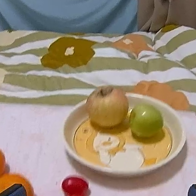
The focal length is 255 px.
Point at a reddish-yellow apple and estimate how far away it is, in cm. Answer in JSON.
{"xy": [107, 106], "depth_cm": 40.4}
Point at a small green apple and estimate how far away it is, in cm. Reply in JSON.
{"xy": [146, 120], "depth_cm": 39.5}
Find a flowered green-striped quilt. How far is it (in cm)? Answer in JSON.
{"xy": [68, 66], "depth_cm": 102.3}
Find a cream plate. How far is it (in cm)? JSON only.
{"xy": [174, 152], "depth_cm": 36.5}
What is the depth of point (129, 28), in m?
1.579
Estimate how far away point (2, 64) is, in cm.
107.7
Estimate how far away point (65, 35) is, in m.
1.191
